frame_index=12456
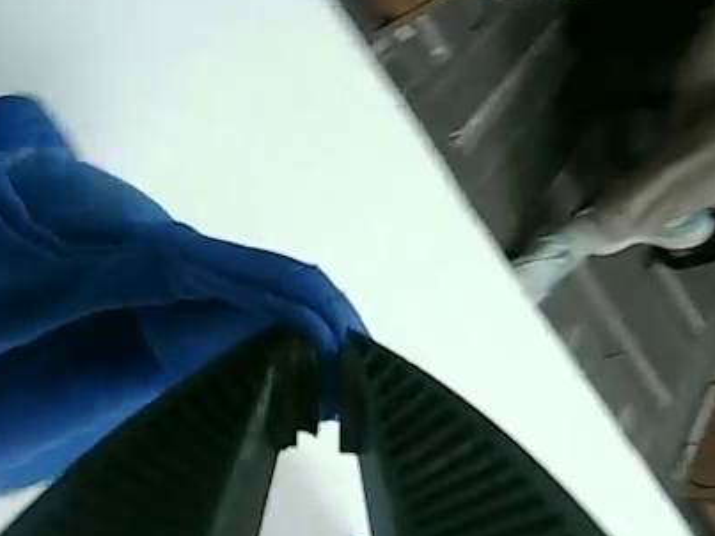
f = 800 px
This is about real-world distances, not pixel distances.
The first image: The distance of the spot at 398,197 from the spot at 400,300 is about 5.7 cm.
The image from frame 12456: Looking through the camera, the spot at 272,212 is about 38.9 cm away.
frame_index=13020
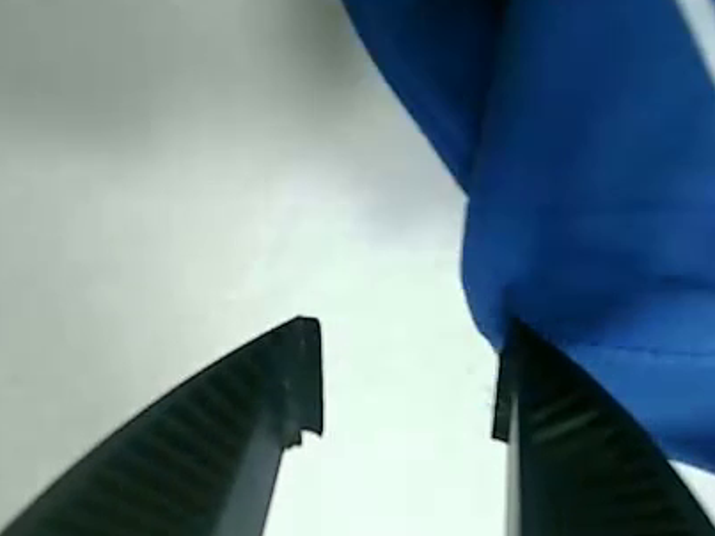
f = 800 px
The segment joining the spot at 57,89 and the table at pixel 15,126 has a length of 1.2 cm.
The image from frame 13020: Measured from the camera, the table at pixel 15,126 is 15.2 cm away.
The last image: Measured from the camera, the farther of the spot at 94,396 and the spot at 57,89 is the spot at 94,396.
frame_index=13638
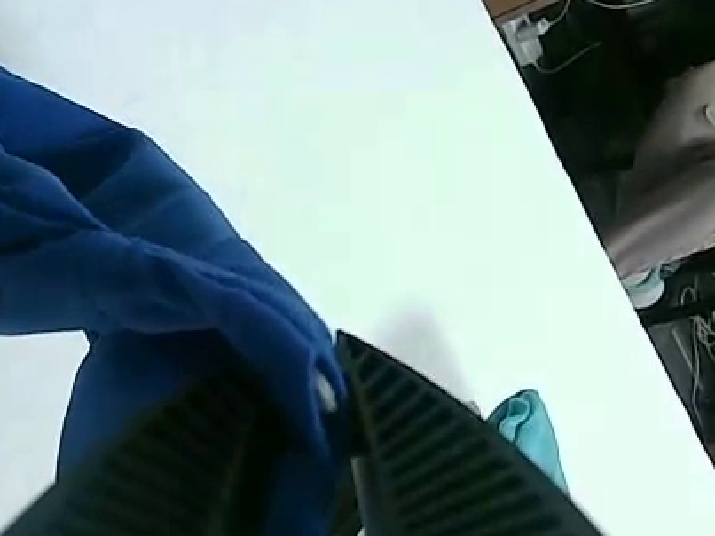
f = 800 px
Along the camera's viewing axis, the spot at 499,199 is 46.0 cm out.
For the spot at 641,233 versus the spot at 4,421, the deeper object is the spot at 641,233.
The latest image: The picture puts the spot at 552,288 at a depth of 48.3 cm.
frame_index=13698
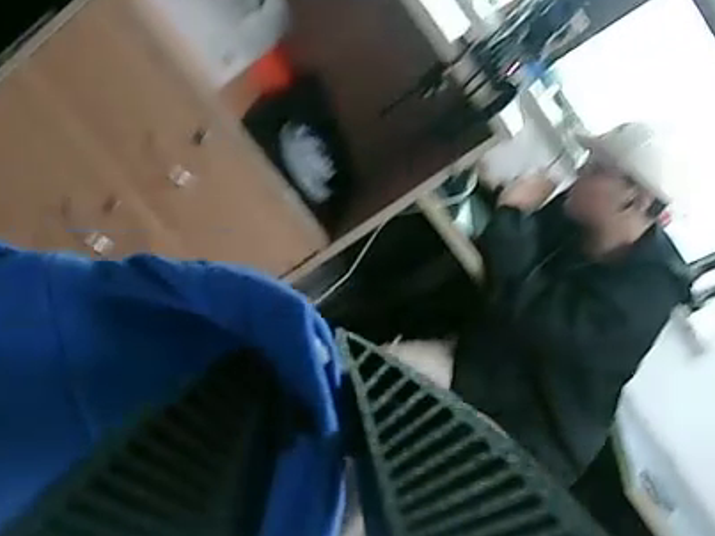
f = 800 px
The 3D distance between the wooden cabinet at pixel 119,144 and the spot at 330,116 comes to 36.6 cm.
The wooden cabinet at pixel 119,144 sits 118.0 cm from the camera.
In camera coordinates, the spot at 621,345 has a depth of 160.2 cm.
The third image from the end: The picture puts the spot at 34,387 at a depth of 17.9 cm.
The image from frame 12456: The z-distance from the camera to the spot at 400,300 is 42.9 cm.
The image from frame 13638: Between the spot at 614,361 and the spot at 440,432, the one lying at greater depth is the spot at 614,361.
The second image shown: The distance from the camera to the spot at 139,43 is 14.4 cm.
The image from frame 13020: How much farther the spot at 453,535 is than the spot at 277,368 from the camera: 7.7 cm.
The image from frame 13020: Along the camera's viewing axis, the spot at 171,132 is 15.2 cm out.
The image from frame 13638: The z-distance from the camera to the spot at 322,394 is 11.9 cm.
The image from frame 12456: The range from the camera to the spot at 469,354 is 45.4 cm.
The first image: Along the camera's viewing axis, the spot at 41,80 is 33.0 cm out.
